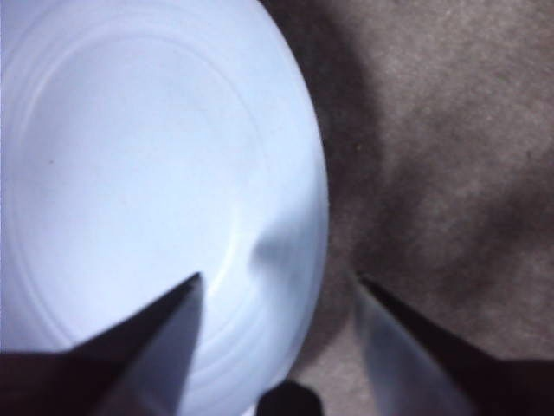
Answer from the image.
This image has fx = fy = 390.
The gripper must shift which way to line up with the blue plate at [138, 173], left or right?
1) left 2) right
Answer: 1)
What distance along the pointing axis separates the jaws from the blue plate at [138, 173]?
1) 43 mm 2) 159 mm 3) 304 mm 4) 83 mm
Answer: 1)
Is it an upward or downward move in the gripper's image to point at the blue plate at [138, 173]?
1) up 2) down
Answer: 1)
